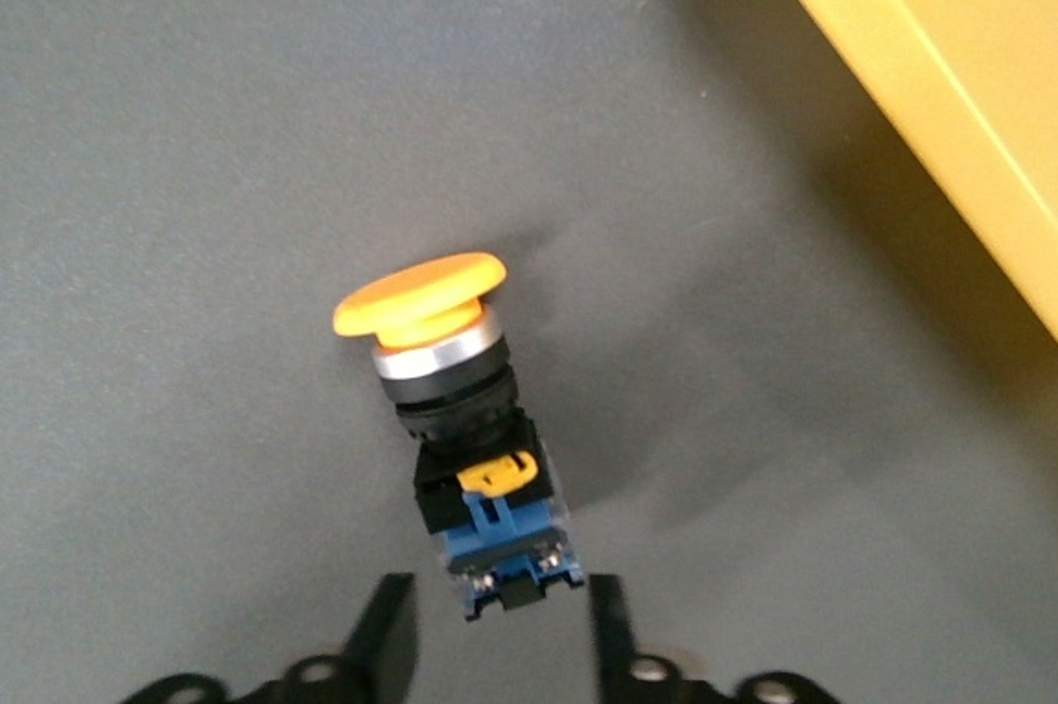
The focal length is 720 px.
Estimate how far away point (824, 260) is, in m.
0.18
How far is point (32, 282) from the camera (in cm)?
16.4
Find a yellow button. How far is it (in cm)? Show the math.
Position in the image: (423, 305)
Edges: (346, 334), (506, 271)
Apparent size = sqrt((506 - 346)^2 + (334 - 271)^2) = 172 px
True size: about 3.6 cm
Distance = focal length * true size / apparent size = 720 * 3.6 / 172 = 15.1 cm
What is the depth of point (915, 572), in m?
0.21
